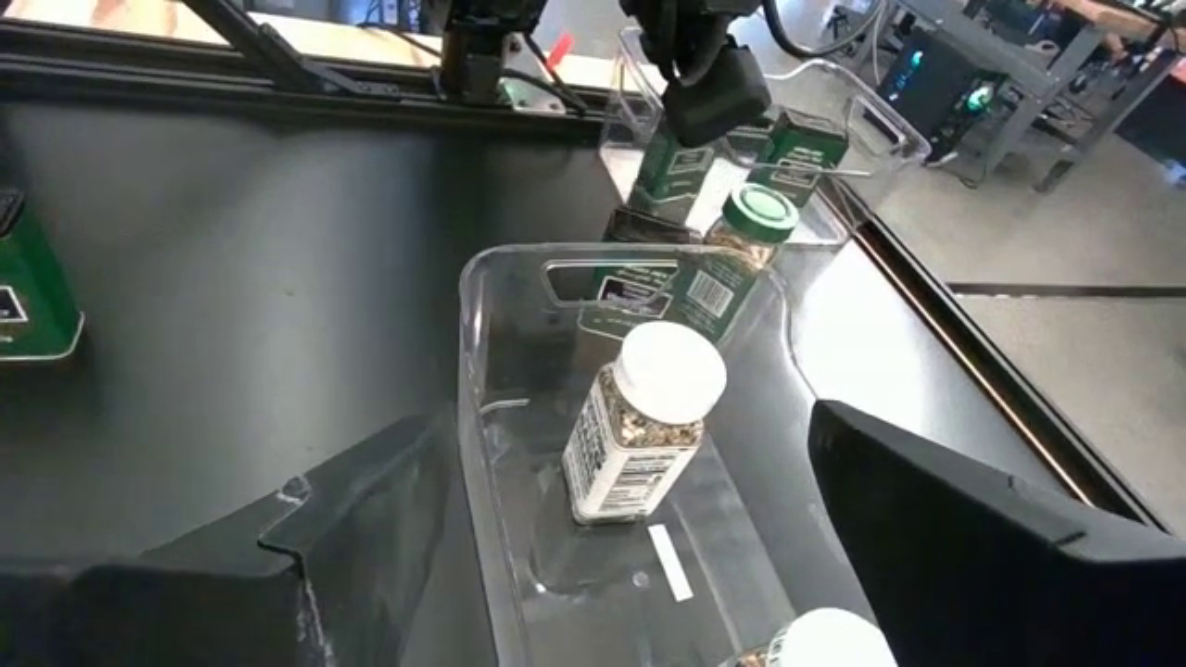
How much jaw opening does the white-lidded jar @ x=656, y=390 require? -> 2.1 in.
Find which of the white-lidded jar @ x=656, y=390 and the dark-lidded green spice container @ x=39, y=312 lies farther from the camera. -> The dark-lidded green spice container.
